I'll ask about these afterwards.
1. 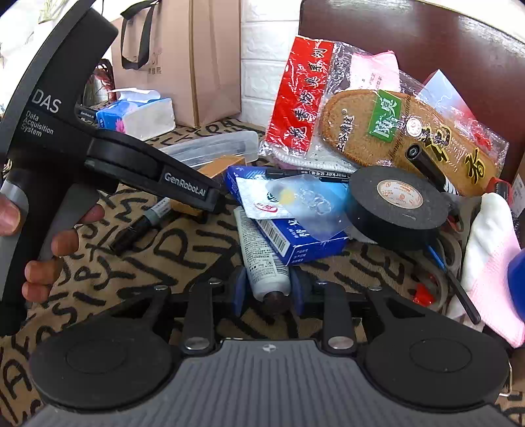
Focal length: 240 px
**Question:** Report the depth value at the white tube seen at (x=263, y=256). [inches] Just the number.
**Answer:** 5.5

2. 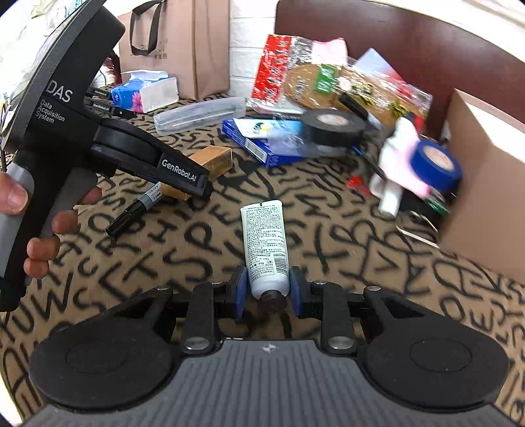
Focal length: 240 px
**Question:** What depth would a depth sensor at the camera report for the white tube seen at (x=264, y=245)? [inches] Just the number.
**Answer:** 5.5

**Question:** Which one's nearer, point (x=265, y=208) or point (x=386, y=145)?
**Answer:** point (x=265, y=208)

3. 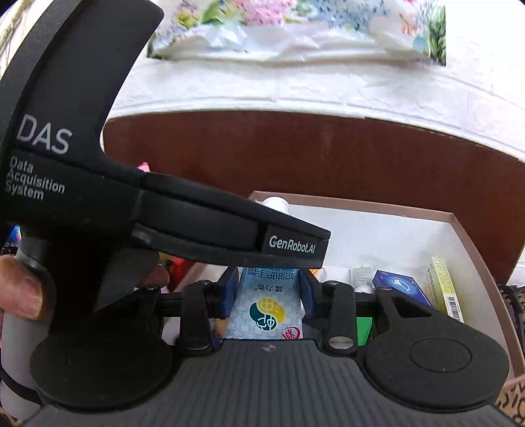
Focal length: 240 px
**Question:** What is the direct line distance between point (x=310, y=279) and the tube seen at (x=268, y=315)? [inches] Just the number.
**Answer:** 1.0

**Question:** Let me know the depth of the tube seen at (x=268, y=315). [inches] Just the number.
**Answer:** 3.9

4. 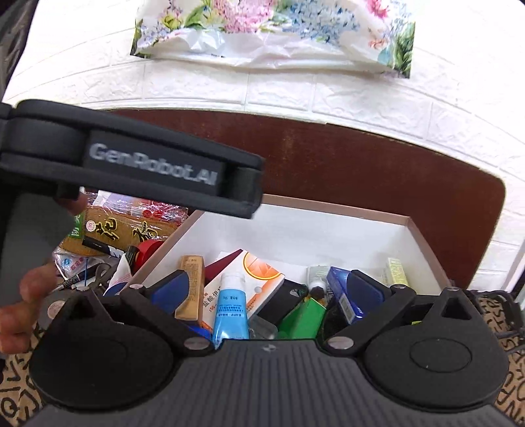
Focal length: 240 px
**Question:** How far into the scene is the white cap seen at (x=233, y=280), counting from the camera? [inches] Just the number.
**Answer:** 10.7

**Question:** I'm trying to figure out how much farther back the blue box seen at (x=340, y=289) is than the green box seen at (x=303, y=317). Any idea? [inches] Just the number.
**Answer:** 1.3

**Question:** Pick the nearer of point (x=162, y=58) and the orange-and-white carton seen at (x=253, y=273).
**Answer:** orange-and-white carton seen at (x=253, y=273)

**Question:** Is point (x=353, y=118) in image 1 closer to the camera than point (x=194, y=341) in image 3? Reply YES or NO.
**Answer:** NO

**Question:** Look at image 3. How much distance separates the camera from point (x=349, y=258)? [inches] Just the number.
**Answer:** 14.6

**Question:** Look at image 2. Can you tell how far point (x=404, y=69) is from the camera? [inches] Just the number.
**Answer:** 12.8

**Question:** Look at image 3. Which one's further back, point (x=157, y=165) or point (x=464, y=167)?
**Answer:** point (x=157, y=165)

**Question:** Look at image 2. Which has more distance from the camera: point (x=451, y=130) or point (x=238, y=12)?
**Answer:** point (x=238, y=12)

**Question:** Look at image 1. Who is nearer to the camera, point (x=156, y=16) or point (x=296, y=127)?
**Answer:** point (x=296, y=127)

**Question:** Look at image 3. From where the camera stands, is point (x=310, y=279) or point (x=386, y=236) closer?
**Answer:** point (x=310, y=279)

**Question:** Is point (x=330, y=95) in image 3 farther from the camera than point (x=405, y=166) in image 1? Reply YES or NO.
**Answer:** YES

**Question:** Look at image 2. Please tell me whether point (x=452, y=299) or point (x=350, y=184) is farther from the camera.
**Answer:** point (x=350, y=184)

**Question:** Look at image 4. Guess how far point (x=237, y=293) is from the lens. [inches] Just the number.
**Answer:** 10.0

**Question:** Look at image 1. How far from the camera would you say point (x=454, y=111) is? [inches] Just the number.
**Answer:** 7.4

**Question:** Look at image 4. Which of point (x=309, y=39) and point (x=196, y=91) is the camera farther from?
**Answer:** point (x=196, y=91)

